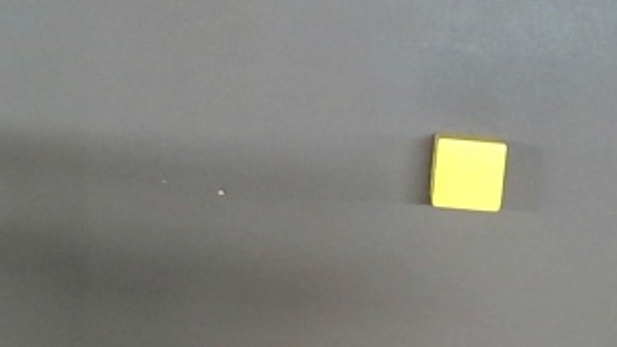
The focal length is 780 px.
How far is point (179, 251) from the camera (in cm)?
61.3
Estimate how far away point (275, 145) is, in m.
0.600
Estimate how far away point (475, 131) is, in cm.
59.6
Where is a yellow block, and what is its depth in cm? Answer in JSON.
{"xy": [467, 177], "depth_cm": 55.3}
